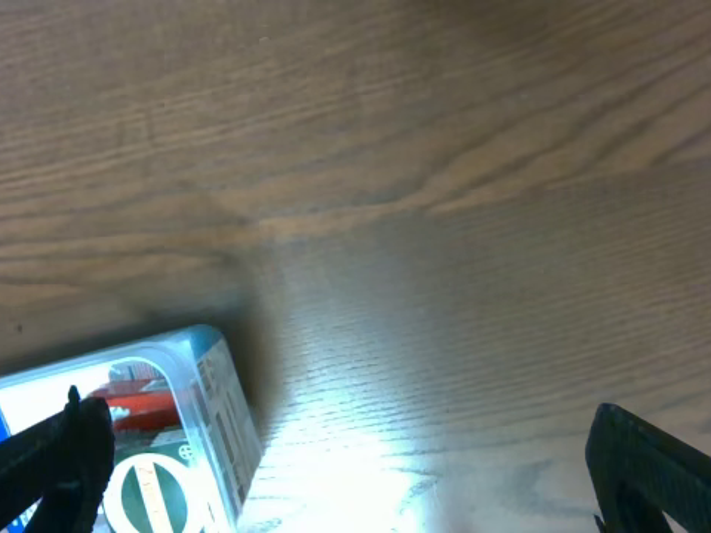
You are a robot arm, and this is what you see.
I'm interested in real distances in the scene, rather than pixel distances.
(1) Straight-line distance, the point at (702, 277) to the point at (443, 505)? Roughly is fine.
Solution: 23 centimeters
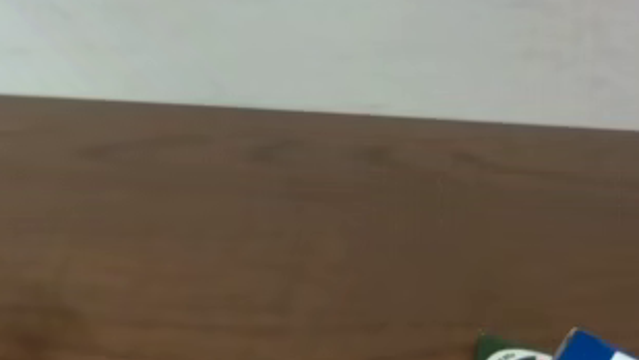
(2) Straight-line distance, the point at (557, 135) to the point at (284, 358)? Roughly is fine.
Solution: 38 centimeters
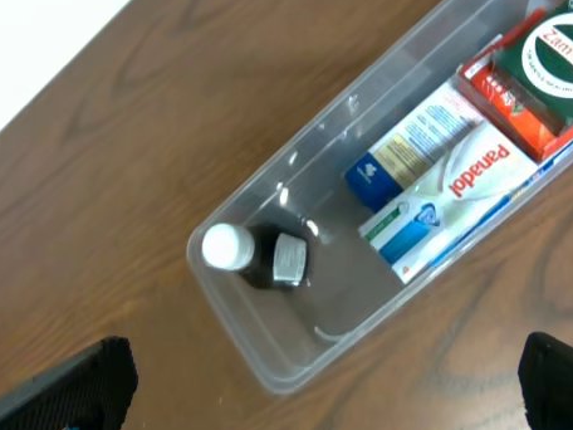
(3) Straight-line distance, the point at (317, 136) to the point at (143, 43)? Roughly is fine.
Solution: 34 centimeters
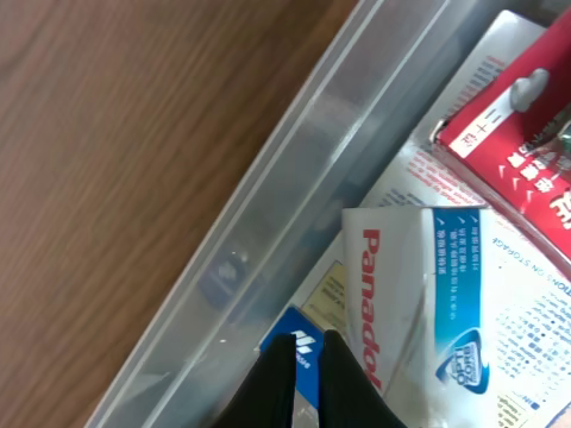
(4) Straight-line distance, the point at (212, 19) to the point at (190, 182)? Roughly is fine.
Solution: 10 centimeters
